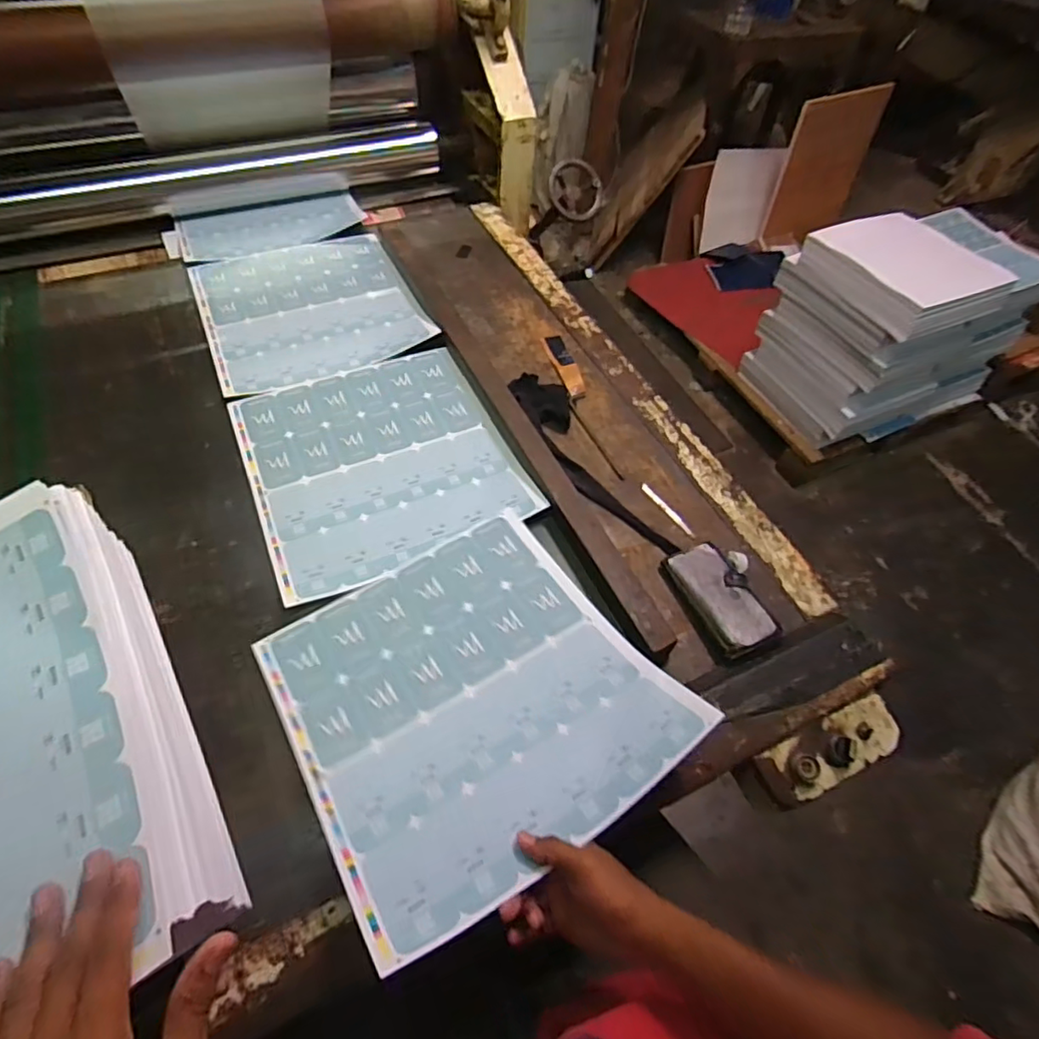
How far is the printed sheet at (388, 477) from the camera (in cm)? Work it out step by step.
Edge pixels: (273, 571), (543, 495)
Actual size ≈ 40.7 cm
Size in the image = √((543 - 273)² + (571 - 495)²) = 280 px
Focal length ≈ 590 px
Distance = focal length · actual size / size in the image = 590 · 40.7 / 280 = 85.8 cm
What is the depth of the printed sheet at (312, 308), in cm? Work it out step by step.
Edge pixels: (205, 336), (410, 290)
Actual size ≈ 37.6 cm
Size in the image = √((410 - 205)² + (336 - 290)²) = 210 px
Distance = focal length · actual size / size in the image = 590 · 37.6 / 210 = 105.6 cm
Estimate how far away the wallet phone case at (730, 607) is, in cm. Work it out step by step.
Edge pixels: (689, 548), (758, 647)
Actual size ≈ 15.2 cm
Size in the image = √((758 - 689)² + (647 - 548)²) = 121 px
Distance = focal length · actual size / size in the image = 590 · 15.2 / 121 = 74.1 cm
